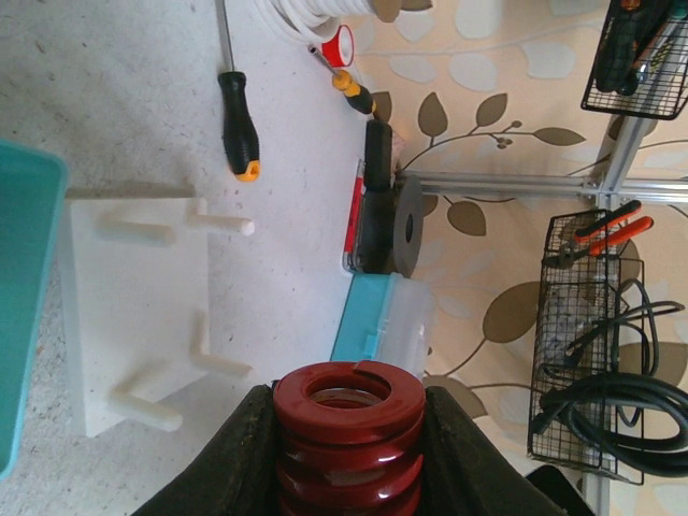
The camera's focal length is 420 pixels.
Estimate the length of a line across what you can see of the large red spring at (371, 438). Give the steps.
Actual span ≈ 2.7 cm
Edge pixels: (282, 438), (419, 438)
Span in pixels = 419 − 282 = 137 px
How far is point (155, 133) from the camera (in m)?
0.323
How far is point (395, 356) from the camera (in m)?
0.650
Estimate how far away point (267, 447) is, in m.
0.070
